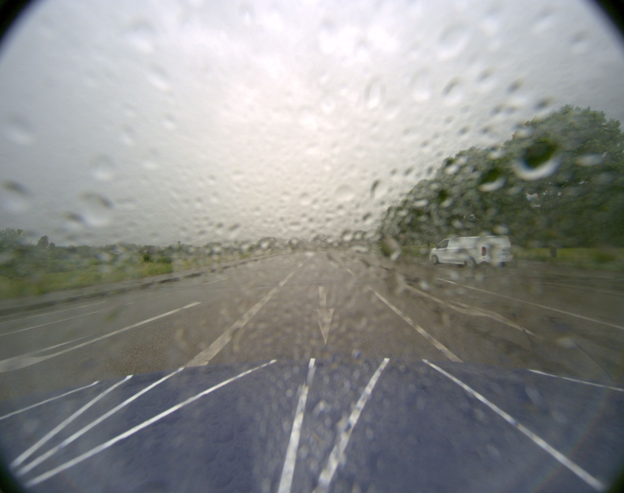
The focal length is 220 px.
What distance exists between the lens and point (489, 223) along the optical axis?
23.7m

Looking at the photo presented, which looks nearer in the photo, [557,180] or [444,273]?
[444,273]

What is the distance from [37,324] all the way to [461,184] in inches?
1206

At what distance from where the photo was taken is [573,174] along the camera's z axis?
537 inches

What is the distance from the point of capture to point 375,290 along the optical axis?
7.87 metres

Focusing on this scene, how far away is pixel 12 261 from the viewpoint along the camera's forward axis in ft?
90.5

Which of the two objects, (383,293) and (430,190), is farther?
(430,190)

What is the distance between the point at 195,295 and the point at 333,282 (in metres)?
5.60

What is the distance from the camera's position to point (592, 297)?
6262mm

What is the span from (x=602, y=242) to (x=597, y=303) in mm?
51291

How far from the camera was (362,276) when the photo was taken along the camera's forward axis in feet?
36.6

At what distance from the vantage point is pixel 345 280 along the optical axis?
33.6 ft

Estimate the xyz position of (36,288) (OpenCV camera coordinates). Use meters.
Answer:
(-12.11, 1.73, 9.61)

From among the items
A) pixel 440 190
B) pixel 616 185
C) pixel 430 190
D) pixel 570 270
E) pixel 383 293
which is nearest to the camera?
pixel 383 293

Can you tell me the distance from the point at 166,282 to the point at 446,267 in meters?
17.2

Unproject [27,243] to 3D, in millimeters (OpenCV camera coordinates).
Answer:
(-38827, -703, 29762)

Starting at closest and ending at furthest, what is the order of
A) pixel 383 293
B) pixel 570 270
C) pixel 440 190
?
pixel 383 293, pixel 570 270, pixel 440 190

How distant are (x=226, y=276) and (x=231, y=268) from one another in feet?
19.0

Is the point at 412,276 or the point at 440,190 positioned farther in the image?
the point at 440,190

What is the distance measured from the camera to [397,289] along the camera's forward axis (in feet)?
25.9

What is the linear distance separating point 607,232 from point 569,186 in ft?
125

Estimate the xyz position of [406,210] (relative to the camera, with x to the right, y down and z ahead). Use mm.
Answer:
(14823, -6079, 35054)

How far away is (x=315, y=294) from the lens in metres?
7.68
